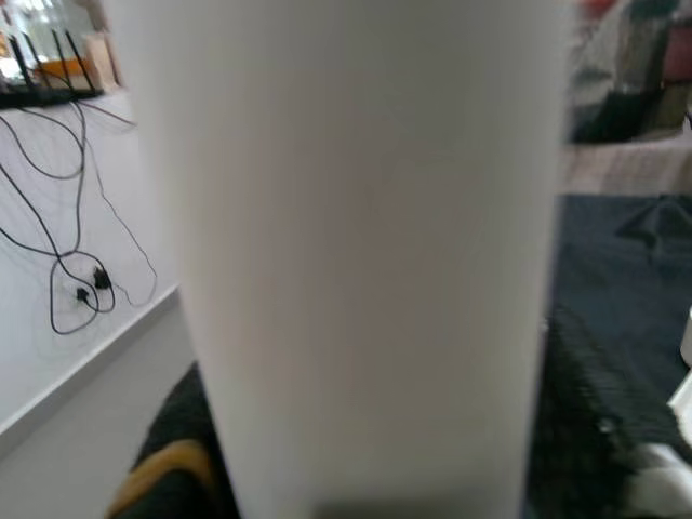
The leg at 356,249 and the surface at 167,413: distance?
0.042 metres
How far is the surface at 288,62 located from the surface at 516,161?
0.029 metres
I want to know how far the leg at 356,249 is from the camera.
0.054 metres
